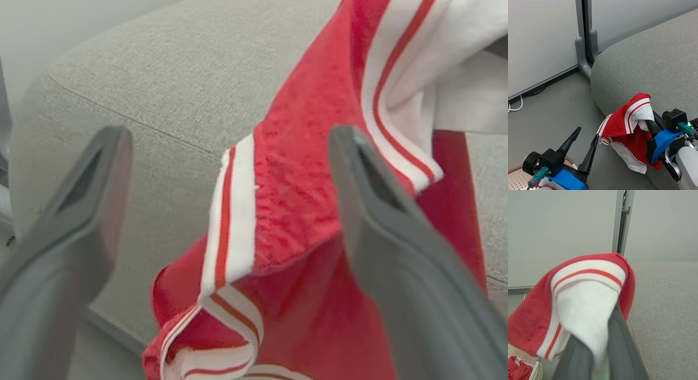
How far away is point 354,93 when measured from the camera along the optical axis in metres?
0.166

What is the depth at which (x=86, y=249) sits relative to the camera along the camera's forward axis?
7.9 centimetres

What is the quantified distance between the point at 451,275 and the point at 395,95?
12.2 centimetres

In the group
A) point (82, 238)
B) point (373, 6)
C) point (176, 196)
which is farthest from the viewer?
point (176, 196)

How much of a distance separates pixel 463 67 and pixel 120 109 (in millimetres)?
326

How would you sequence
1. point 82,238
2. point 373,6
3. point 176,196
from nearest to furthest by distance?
point 82,238
point 373,6
point 176,196

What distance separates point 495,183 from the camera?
0.373 meters

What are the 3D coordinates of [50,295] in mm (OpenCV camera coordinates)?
(-27, 14, 73)

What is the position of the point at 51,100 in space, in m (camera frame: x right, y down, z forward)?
(-0.188, -0.084, 0.477)

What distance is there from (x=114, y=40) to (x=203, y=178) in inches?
8.39

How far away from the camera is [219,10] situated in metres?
0.587

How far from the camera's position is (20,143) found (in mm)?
508

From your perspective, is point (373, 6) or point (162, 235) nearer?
point (373, 6)

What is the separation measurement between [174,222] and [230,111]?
0.099m

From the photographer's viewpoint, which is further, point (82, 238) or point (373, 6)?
point (373, 6)

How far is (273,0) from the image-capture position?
614 mm

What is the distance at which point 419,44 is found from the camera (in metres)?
0.170

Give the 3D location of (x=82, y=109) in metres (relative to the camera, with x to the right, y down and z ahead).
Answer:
(-0.152, -0.071, 0.457)

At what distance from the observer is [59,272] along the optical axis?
7.5 centimetres

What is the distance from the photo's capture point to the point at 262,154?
6.60 inches

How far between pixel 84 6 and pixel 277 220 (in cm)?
81.1

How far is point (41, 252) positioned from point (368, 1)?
0.437 ft
